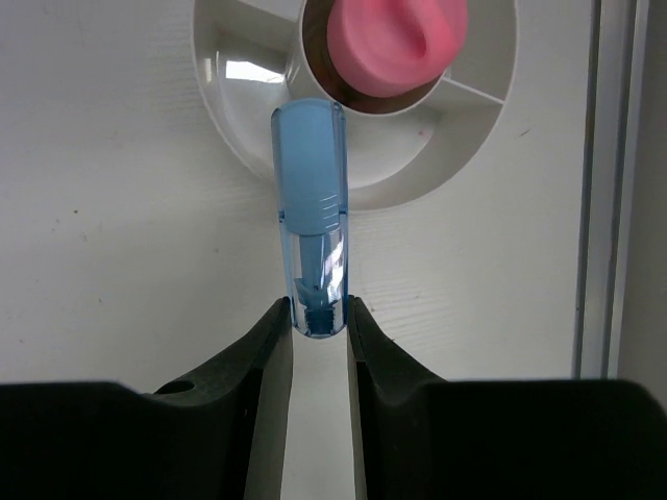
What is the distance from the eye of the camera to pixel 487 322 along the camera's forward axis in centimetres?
34.3

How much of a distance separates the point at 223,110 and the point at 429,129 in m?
0.134

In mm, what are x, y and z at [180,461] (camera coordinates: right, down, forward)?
(-18, 25, 48)

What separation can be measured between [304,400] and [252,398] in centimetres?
27.8

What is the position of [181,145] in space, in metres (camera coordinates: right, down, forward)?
(-0.099, -0.069, 0.265)

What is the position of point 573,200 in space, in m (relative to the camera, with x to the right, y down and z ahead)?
(0.191, -0.042, 0.328)

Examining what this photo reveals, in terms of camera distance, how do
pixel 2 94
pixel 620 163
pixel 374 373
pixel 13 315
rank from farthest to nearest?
pixel 620 163
pixel 13 315
pixel 2 94
pixel 374 373

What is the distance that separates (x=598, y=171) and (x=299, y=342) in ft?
0.900

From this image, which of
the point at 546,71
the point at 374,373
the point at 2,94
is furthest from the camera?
the point at 546,71

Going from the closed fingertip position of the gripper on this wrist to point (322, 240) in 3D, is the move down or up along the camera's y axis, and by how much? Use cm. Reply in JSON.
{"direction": "up", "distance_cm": 2.4}

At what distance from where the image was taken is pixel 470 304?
0.336m

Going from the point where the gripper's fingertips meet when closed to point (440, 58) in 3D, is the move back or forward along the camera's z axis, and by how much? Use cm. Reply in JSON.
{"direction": "back", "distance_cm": 2.1}

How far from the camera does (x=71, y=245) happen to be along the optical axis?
26.9 centimetres

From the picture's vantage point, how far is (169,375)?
0.306 metres

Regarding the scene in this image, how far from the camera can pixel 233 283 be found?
29.6 cm

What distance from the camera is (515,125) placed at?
0.302 m

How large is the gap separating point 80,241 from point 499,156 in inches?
11.81

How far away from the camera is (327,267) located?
0.142 meters

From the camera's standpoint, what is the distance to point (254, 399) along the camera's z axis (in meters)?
0.073

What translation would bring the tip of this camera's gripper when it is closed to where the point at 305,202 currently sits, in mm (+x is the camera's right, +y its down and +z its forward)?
(-5, -36, -10)

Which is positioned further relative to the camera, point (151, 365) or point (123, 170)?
point (151, 365)

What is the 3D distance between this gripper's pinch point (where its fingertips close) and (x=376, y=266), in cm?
16.7

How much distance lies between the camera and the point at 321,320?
0.470ft

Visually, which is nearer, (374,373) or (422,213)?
(374,373)

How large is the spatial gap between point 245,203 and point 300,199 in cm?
15.3

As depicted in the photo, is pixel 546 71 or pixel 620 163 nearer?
pixel 546 71

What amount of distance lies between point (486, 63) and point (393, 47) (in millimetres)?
98
